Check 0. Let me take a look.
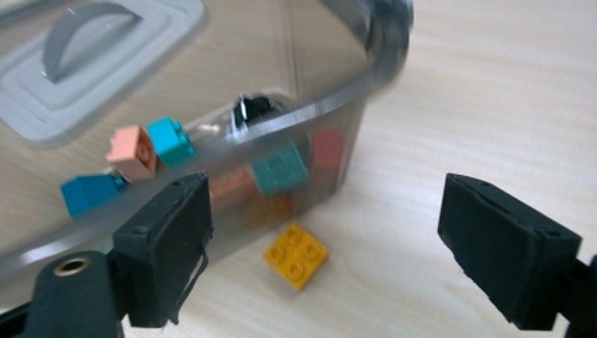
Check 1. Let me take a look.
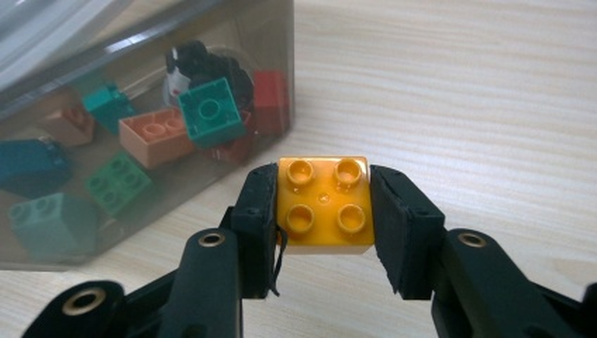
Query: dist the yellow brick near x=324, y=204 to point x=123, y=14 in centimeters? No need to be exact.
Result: About 33 cm.
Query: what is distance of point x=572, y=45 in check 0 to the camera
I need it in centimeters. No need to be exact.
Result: About 28 cm from the camera.
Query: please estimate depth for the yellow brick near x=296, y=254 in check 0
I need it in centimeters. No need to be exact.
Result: It's 20 cm away.
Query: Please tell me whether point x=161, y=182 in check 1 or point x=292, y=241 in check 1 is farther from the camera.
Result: Point x=161, y=182 in check 1 is the more distant one.
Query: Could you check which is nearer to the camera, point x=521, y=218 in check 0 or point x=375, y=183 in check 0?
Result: Point x=521, y=218 in check 0 is closest.
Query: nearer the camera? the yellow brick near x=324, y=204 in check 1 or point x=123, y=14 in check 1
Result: Should be the yellow brick near x=324, y=204 in check 1.
